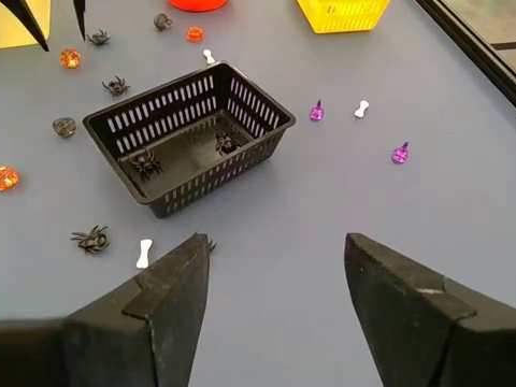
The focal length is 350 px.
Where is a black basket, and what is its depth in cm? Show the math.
Pixel: (170, 124)
Edges: (167, 84), (225, 183)
Size in the image = √((225 - 167)² + (183 - 84)²) = 115 px
Actual size ≈ 11.0 cm
Depth = focal length · actual size / size in the image = 350 · 11.0 / 115 = 33.5 cm
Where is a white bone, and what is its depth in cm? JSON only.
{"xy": [146, 243], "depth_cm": 28.9}
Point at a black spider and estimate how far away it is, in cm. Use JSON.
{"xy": [94, 243], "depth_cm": 28.8}
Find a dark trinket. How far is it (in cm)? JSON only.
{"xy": [117, 86], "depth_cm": 40.5}
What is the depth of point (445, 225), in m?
0.316
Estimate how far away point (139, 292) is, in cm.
6.8
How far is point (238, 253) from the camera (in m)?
0.292
